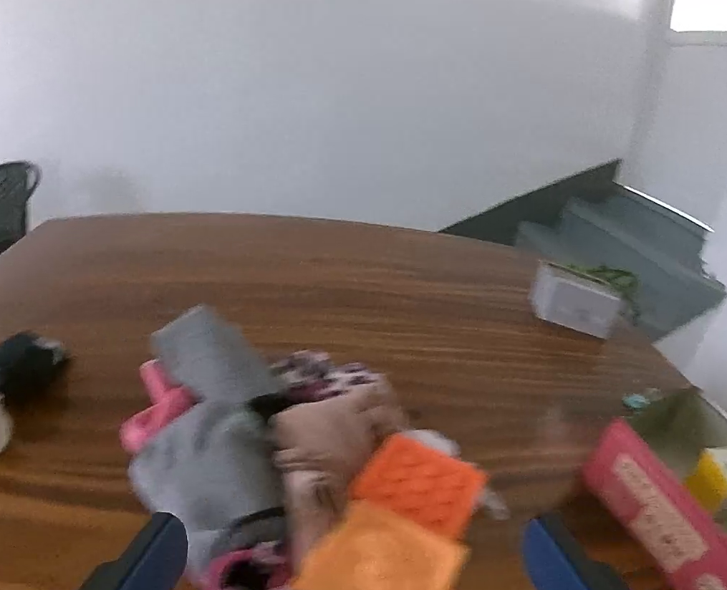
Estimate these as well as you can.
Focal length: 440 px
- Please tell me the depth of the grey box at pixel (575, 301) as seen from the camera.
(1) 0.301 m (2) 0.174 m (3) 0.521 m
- (3) 0.521 m
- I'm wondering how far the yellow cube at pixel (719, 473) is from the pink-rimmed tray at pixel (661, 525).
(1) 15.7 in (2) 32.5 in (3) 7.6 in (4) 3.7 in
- (4) 3.7 in
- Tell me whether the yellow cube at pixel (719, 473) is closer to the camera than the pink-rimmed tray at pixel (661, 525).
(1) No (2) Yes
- (1) No
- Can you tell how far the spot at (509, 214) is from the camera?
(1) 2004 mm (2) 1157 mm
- (1) 2004 mm
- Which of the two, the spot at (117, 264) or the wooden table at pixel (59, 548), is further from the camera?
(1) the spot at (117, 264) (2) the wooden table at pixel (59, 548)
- (1) the spot at (117, 264)
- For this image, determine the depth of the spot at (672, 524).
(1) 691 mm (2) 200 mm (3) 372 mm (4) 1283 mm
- (2) 200 mm
